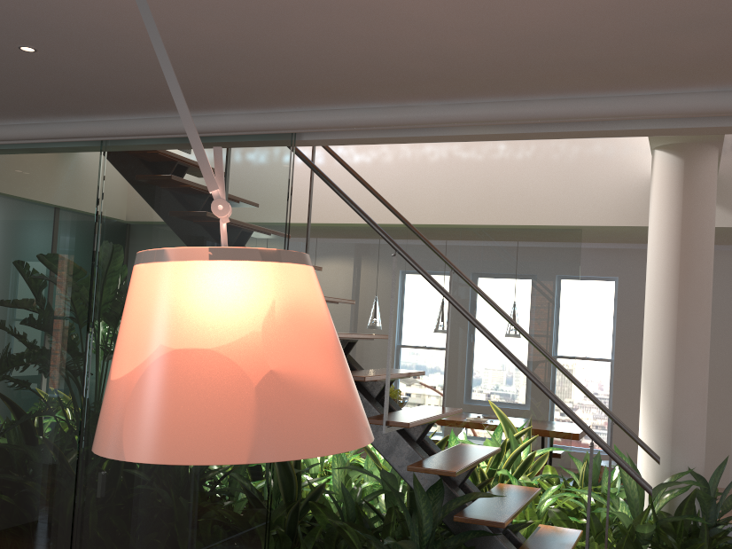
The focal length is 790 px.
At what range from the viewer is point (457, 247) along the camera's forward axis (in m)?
5.36

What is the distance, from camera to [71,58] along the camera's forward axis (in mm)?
2560

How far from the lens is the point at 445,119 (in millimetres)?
2746

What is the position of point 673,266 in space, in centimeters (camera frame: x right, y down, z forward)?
(155, -4, 391)

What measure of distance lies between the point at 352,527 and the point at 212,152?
1.64 meters

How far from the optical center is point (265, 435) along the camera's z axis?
855 mm

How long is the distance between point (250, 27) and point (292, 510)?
2.04 meters

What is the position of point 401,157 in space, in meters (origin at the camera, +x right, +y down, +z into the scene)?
(0.24, -0.80, 5.42)

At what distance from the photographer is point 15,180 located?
3609 millimetres

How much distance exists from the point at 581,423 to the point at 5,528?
252 centimetres

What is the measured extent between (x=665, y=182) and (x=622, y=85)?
170cm

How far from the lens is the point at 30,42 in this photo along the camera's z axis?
7.99 feet

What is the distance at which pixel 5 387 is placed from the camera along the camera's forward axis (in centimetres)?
353

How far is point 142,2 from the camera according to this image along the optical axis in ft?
3.42

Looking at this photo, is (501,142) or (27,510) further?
(501,142)

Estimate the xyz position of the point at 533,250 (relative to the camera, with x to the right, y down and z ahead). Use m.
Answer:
(1.11, -0.16, 5.15)

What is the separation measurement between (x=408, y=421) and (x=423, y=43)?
4.97 feet

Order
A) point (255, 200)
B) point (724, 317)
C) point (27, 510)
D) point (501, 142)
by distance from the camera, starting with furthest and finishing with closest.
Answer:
point (724, 317)
point (501, 142)
point (27, 510)
point (255, 200)

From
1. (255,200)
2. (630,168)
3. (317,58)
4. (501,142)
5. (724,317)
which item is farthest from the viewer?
(724,317)

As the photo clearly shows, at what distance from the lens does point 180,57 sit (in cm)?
248

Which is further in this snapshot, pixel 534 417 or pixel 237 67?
pixel 534 417

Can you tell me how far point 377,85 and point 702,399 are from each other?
2.41 meters

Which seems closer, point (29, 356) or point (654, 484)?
point (29, 356)
